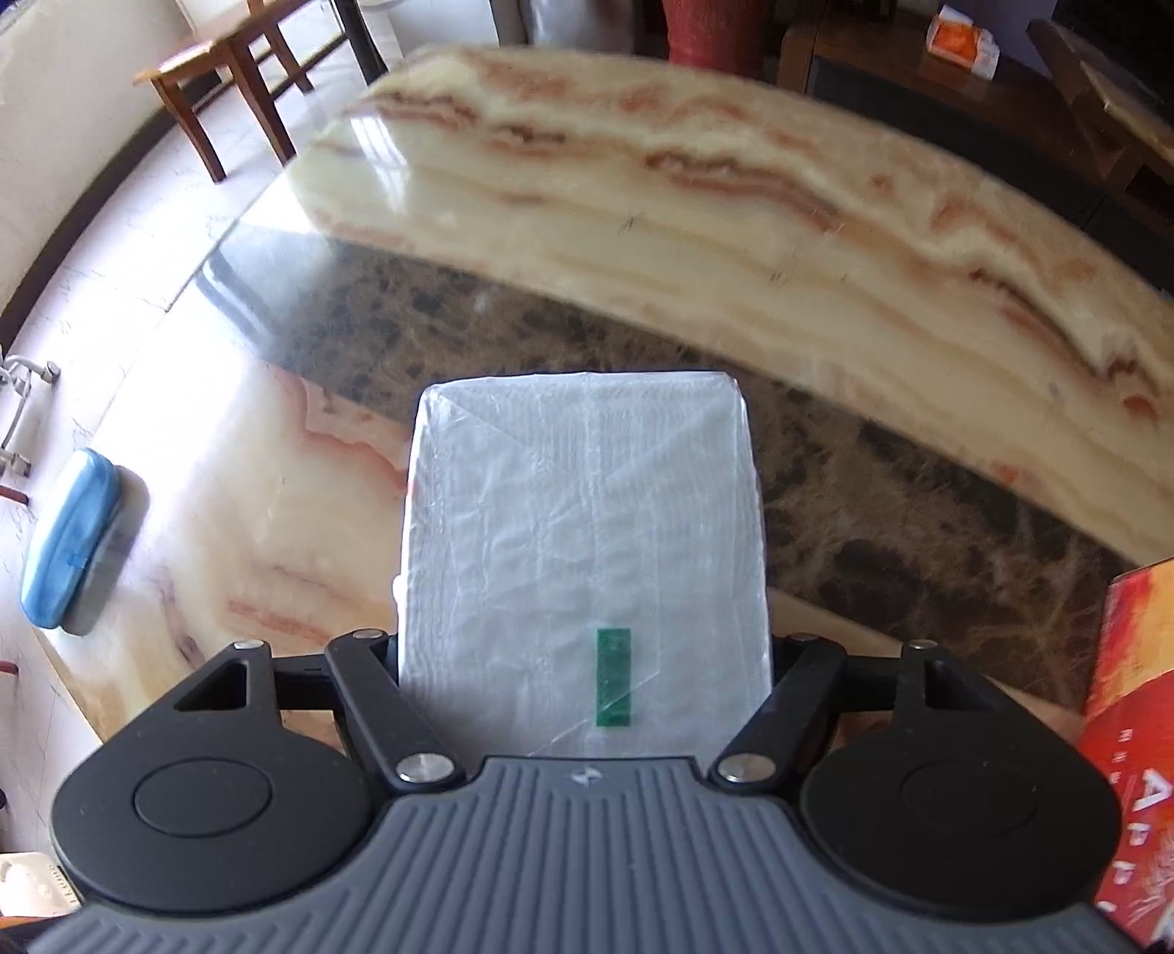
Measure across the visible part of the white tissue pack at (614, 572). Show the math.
Physical size ≈ 6.9 cm
Opposite edges: (401, 576), (763, 570)
Size in the image = √((763 - 401)² + (576 - 570)²) = 362 px
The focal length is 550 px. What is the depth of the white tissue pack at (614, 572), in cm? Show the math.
Depth = focal length × physical size / size in the image = 550 × 6.9 / 362 = 10.5 cm
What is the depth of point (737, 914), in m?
0.036
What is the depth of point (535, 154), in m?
0.342
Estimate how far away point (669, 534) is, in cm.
10.2
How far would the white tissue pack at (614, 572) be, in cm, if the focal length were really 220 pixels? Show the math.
Depth = focal length × physical size / size in the image = 220 × 6.9 / 362 = 4.2 cm
